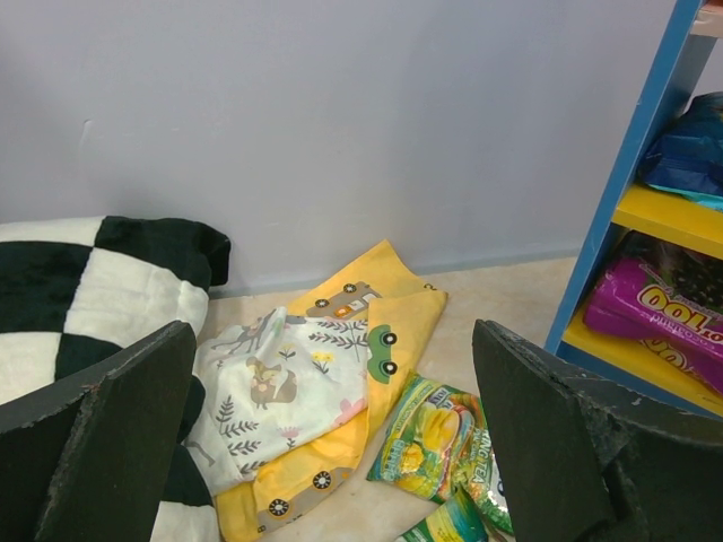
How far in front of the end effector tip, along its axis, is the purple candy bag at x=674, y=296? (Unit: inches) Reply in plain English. For the fingertips to be even with the purple candy bag at x=674, y=296, the arm must advance 6.1in.
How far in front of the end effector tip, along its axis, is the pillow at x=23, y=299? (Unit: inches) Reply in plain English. For the fingertips to be even with the pillow at x=23, y=299, the arm must advance 6.4in.
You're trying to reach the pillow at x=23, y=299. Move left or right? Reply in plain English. In the photo, the pillow at x=23, y=299 is found to the left of the gripper.
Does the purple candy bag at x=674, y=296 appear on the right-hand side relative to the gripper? Yes.
